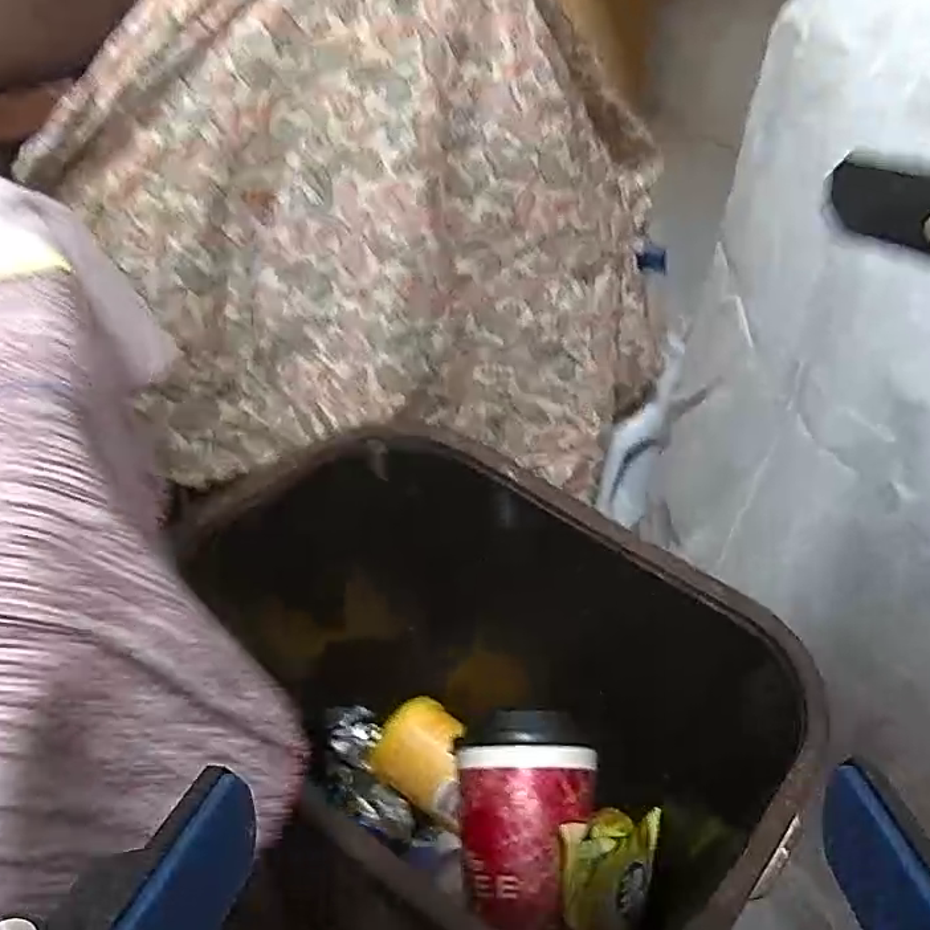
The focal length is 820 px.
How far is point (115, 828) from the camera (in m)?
0.136
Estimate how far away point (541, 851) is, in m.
0.411
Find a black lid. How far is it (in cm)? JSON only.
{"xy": [518, 722], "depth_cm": 44.5}
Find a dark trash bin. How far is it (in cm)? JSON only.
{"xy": [386, 566], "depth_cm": 47.9}
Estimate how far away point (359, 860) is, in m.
0.261
